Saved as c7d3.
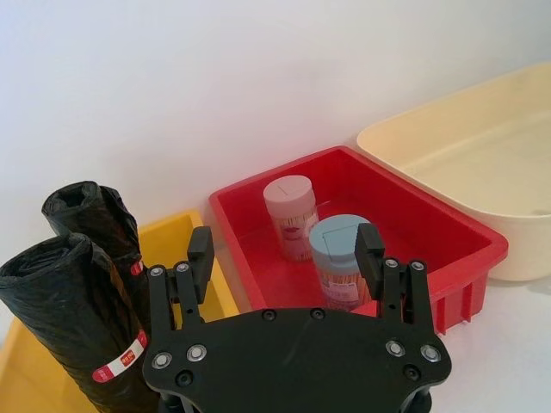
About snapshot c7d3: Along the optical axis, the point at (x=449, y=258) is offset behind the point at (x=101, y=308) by 112 mm.
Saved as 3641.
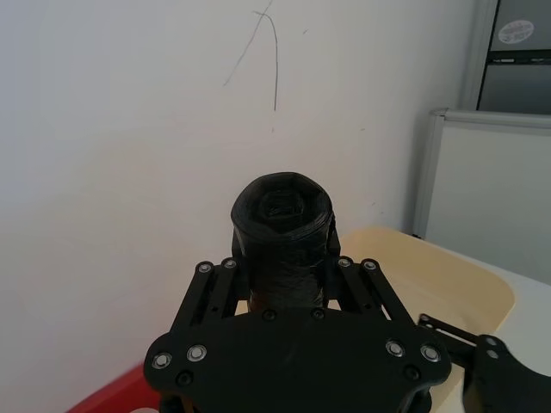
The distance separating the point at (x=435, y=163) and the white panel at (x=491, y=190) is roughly 158 mm.
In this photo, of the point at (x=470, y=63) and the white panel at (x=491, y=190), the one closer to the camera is the white panel at (x=491, y=190).
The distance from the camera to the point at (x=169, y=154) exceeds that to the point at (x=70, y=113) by 81 mm.
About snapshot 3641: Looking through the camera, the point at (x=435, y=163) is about 952 mm away.
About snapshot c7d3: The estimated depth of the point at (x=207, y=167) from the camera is 388 mm.
